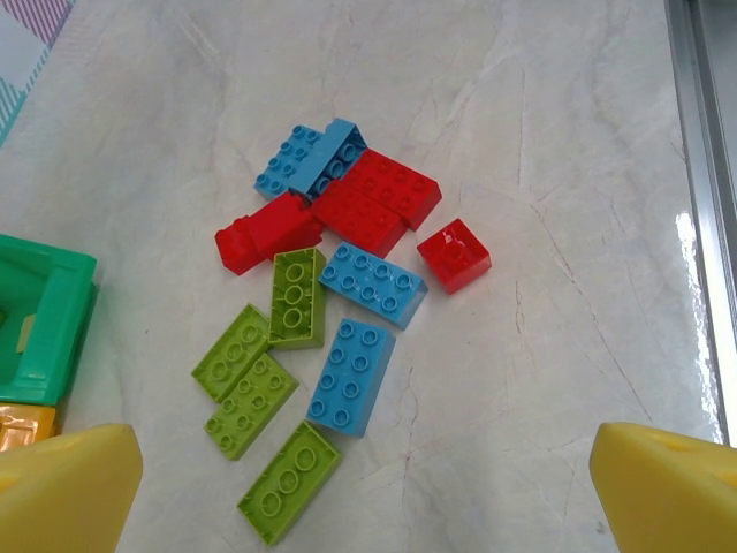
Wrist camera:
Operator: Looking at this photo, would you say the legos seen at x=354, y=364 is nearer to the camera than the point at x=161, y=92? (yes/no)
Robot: Yes.
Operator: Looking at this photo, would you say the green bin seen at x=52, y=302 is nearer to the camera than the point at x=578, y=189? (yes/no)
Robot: No.
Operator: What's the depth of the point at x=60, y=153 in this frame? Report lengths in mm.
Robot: About 503 mm.
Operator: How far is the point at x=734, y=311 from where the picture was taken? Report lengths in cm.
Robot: About 23 cm.
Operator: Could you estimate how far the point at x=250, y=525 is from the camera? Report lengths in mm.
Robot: About 270 mm.
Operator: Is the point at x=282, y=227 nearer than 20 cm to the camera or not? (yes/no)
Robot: No.
